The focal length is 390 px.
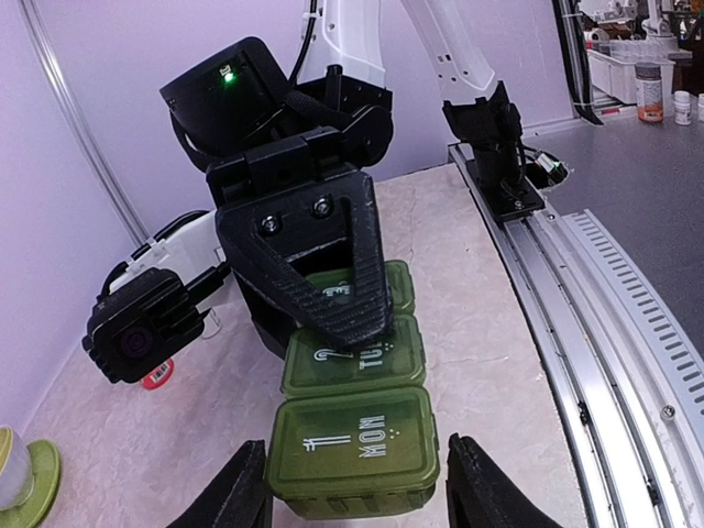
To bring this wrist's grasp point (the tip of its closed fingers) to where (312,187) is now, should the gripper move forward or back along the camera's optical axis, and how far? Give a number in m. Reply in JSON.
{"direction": "forward", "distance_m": 0.057}

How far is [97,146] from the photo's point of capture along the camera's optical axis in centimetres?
73.1

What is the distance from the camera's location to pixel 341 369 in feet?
0.34

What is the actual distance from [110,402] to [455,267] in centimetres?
46.2

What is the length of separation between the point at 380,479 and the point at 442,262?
0.37m

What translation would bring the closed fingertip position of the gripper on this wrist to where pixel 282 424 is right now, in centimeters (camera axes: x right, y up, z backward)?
(-1.9, 1.0, 0.2)

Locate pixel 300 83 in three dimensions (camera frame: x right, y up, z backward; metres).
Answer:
(-0.038, 0.131, -0.258)

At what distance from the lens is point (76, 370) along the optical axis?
508mm

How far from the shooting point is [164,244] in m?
0.17

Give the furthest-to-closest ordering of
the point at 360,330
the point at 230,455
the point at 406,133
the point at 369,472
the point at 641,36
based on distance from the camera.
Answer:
the point at 641,36
the point at 406,133
the point at 230,455
the point at 360,330
the point at 369,472

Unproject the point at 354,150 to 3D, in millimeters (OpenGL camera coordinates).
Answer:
(1, 76, -250)

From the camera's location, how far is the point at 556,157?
21.36 inches

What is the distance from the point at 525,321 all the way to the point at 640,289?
4.70 inches

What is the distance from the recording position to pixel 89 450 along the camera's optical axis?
0.35 meters

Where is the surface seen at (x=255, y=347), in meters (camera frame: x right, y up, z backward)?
(-0.110, -0.092, -0.420)

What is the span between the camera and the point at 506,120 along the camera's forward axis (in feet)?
1.40

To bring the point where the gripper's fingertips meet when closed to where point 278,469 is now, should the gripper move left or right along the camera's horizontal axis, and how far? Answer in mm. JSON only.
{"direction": "left", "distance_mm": 19}

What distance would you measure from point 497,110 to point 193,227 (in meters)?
0.39

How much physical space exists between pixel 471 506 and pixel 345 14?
0.29m

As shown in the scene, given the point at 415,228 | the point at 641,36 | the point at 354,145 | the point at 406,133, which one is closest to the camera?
the point at 354,145

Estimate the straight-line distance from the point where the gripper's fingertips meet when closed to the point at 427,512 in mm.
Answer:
174

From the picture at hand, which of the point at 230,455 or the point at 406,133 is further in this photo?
the point at 406,133

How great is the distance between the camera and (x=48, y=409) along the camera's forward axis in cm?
44.1

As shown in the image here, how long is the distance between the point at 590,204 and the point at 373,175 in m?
0.44

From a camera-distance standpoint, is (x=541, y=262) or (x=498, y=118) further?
(x=498, y=118)

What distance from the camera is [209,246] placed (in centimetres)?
17.5

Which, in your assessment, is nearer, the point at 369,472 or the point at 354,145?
the point at 369,472
